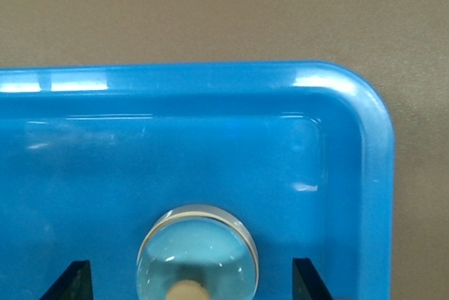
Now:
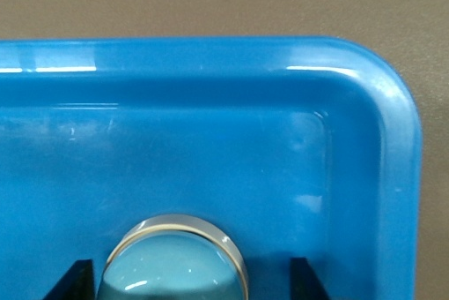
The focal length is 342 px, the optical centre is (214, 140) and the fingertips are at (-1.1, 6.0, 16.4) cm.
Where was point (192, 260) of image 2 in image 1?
[212, 239]
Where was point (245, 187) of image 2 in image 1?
[254, 181]
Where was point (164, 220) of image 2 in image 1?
[188, 208]
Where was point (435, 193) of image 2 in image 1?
[412, 185]
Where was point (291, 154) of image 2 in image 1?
[293, 154]
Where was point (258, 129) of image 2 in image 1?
[264, 133]
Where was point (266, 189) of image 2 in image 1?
[272, 182]
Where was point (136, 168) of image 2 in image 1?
[164, 166]
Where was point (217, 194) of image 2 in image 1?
[231, 187]
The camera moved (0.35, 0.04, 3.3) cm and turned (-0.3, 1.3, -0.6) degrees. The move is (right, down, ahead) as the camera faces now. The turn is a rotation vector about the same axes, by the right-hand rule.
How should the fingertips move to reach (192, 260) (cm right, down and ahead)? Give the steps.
Match in image 1: (212, 239)
Lens distortion: small
With the camera's turn undone = (212, 239) rotated by (0.3, -1.3, 0.6) degrees = (203, 237)
Disparity in y = 237 - 260 = -23 px
Pixels from centre = 237 - 140 = 97 px
Depth = (focal length * move down - pixels from centre * move ahead) / disparity = (342 * 0.04 - 97 * 3.3) / (-23) = (13.68 - 320.1) / (-23) = -306.42 / (-23) = 13.3 cm
Right of the camera = (x - centre x) * depth / focal length = (192 - 214) * 13.3 / 342 = -0.9 cm
Down from the camera = (y - centre y) * depth / focal length = (260 - 140) * 13.3 / 342 = 4.7 cm
From the fingertips = (right, down, depth) - fingertips = (-0.9, 4.7, 13.3) - (-1.1, 6.0, 16.4) = (0.2, -1.3, -3.1) cm
Between the fingers? maybe
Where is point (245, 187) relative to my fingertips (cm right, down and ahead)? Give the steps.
Match in image 1: (254, 181)
Lens distortion: small
With the camera's turn undone = (254, 181) rotated by (0.3, -1.3, 0.6) degrees = (246, 179)
Disparity in y = 179 - 187 = -8 px, too small to triangulate
Depth: about 15.1 cm
Right of the camera = (x - centre x) * depth / focal length = (245 - 214) * 15.1 / 342 = 1.4 cm
Down from the camera = (y - centre y) * depth / focal length = (187 - 140) * 15.1 / 342 = 2.1 cm
From the fingertips = (right, down, depth) - fingertips = (1.4, 2.1, 15.1) - (-1.1, 6.0, 16.4) = (2.5, -3.9, -1.3) cm
Between the fingers? no
